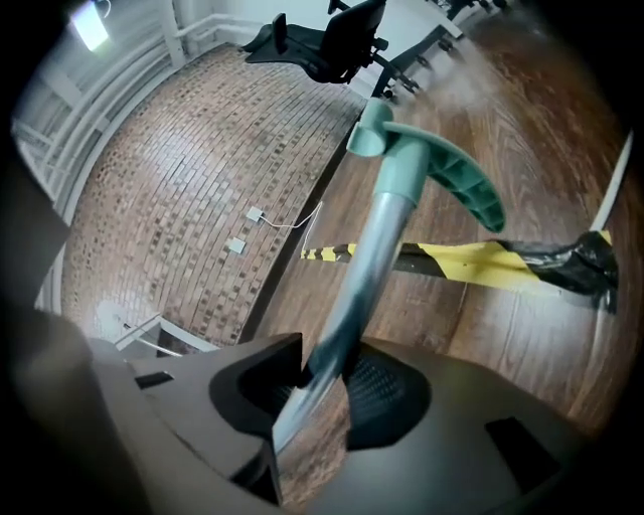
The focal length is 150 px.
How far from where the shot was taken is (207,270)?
0.877 m

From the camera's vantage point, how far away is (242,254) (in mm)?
952

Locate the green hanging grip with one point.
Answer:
[454, 175]

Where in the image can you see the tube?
(377, 241)

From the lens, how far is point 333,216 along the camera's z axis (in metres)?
0.558

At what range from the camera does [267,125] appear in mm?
969

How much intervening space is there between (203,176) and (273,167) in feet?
1.682

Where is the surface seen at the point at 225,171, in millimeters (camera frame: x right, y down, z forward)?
(-678, -607, 895)

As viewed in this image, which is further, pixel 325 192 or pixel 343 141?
pixel 343 141

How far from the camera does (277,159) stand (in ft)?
3.316

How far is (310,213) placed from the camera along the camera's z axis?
1088 millimetres

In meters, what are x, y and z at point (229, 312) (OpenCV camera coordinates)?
(-0.630, 0.389, 0.923)

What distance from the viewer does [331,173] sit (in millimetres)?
1140

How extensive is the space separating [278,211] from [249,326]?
0.842 metres

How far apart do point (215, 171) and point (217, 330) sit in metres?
1.135

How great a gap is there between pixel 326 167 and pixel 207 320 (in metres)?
1.468

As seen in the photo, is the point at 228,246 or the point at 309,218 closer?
the point at 228,246

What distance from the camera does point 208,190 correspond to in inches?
33.99
